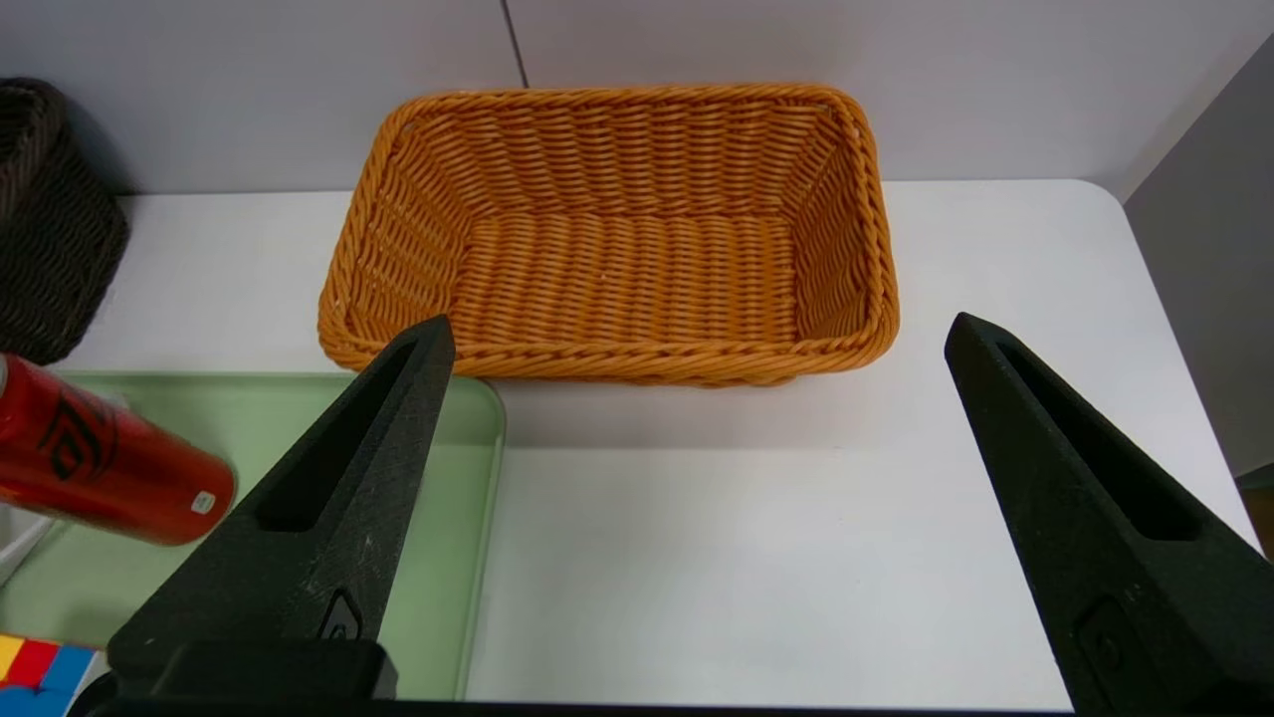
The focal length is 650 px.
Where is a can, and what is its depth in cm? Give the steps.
Location: (100, 469)
Endpoints: (72, 519), (124, 410)
Apparent size = sqrt((124 - 72)**2 + (519 - 410)**2) = 121 px
True size ~ 5.4 cm
Depth = focal length * true size / apparent size = 650 * 5.4 / 121 = 29.0 cm
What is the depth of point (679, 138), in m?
0.412
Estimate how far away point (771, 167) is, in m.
0.417
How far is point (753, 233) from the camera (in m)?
0.432
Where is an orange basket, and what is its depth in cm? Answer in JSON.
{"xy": [634, 230], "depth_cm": 44.6}
